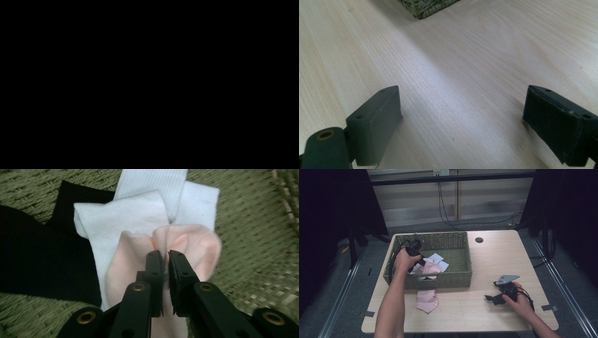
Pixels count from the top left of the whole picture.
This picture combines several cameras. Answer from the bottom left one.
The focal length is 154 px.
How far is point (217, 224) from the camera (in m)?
0.198
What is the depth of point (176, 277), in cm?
8.2
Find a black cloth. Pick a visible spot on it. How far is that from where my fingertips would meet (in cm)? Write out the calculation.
Where the fingertips would meet: pixel (162, 263), depth ≈ 11.4 cm
Black cloth: pixel (36, 256), depth ≈ 14.3 cm
Ahead = object depth - fingertip depth = 14.3 - 11.4 = 2.9 cm
Right of the fingertips ≈ -11.6 cm
Down from the fingertips ≈ -0.5 cm
Straight-line distance = √(ahead² + right² + down²) = √(2.9² + (-11.6)² + (-0.5)²) = 12.0 cm
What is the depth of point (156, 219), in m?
0.150
